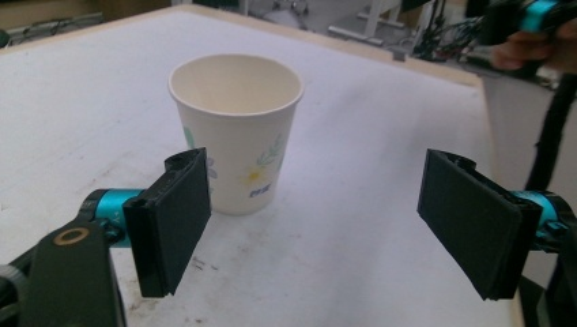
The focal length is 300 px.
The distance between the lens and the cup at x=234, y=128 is 14.1 cm.
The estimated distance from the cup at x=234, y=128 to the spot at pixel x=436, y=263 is 14.5 cm.
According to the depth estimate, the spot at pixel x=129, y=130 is 24.7 cm from the camera.
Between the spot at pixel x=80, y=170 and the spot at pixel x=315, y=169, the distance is 16.9 cm.
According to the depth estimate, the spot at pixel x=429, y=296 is 16.3 cm from the camera.
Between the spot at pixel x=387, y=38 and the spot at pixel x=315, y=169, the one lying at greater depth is the spot at pixel x=387, y=38.
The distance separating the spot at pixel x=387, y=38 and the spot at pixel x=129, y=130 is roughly 278.8 cm.
